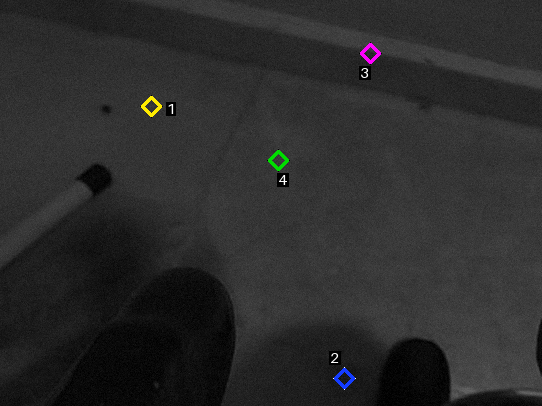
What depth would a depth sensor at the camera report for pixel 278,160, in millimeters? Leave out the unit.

698

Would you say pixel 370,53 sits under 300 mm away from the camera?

Nope.

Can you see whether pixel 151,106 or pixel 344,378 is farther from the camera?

pixel 151,106

